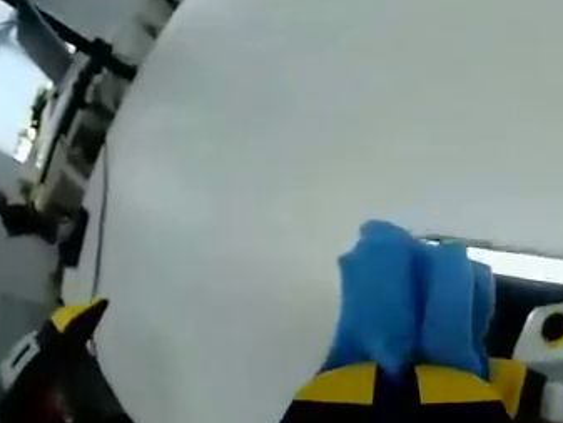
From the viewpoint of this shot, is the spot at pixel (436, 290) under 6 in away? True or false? True
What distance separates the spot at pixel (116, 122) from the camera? Approximately 611 mm
